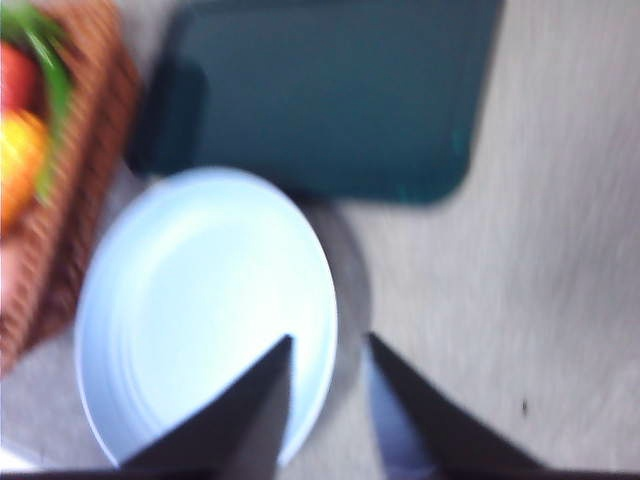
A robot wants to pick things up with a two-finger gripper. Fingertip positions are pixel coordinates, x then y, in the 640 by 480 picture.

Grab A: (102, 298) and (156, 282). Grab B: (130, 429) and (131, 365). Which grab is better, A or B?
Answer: A

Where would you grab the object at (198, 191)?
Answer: [[226, 221], [230, 167]]

